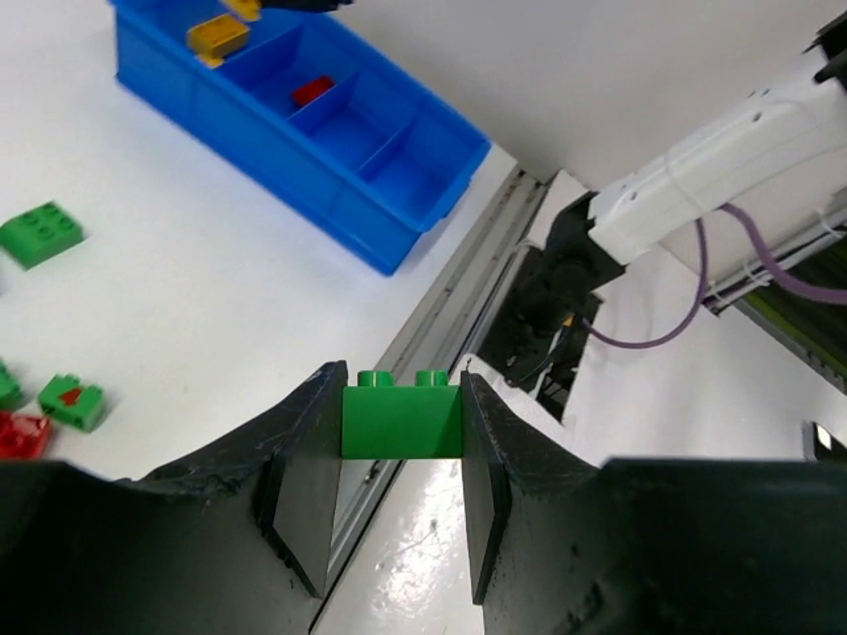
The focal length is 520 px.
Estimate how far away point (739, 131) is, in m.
0.355
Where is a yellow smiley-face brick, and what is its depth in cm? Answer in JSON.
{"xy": [216, 39], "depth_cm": 55.8}
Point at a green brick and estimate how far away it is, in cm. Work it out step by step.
Pixel: (43, 232)
Opposite edges: (28, 212), (51, 257)
Size in the image = sqrt((51 - 28)**2 + (257 - 212)**2) = 51 px
True size ~ 3.6 cm
Distance from the camera = focal length * true size / size in the image = 520 * 3.6 / 51 = 36.7 cm
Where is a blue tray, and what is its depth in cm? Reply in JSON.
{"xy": [375, 162], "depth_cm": 54.6}
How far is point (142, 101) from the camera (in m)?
0.507
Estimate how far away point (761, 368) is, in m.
0.764
